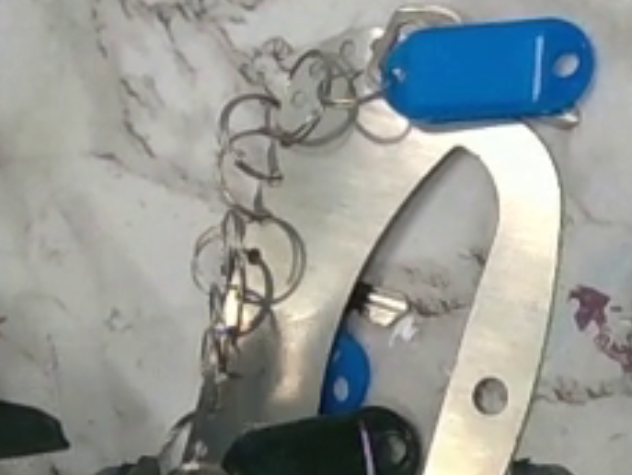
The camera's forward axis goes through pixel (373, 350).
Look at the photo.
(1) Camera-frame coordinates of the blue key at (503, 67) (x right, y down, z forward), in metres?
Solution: (0.029, -0.062, 0.239)
